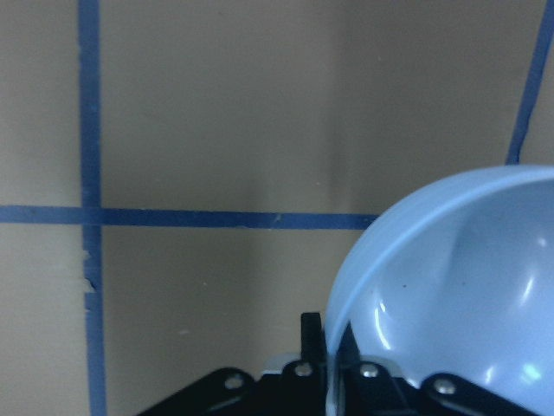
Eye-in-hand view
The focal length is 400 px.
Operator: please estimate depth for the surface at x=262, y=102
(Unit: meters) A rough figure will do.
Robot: 0.22
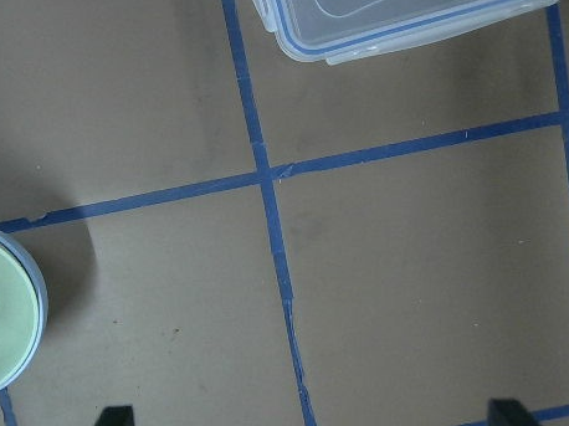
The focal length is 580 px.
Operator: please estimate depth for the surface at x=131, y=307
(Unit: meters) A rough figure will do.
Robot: 0.47
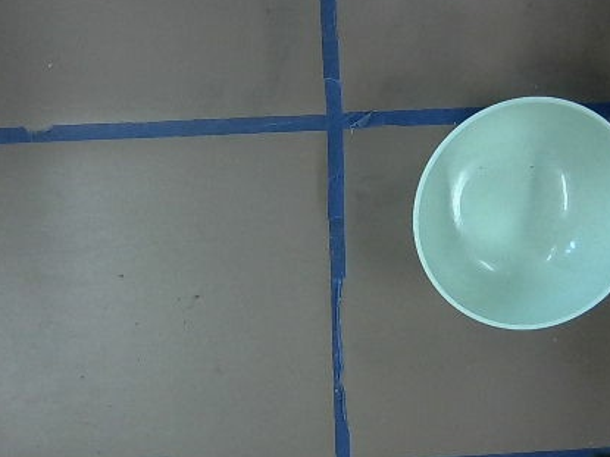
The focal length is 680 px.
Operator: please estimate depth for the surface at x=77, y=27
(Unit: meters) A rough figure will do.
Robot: 0.42
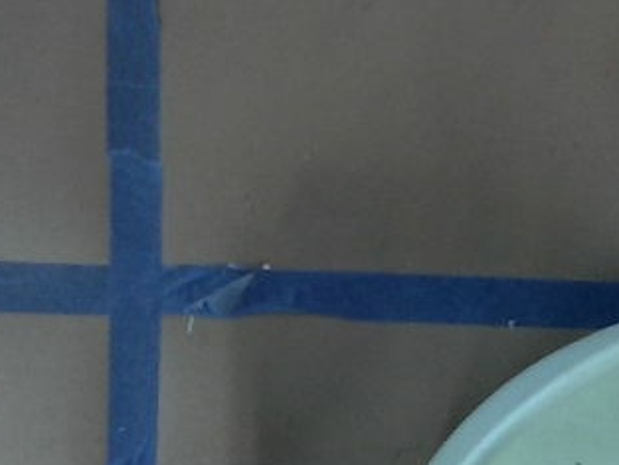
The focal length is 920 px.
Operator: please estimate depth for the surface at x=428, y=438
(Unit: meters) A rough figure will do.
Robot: 0.19
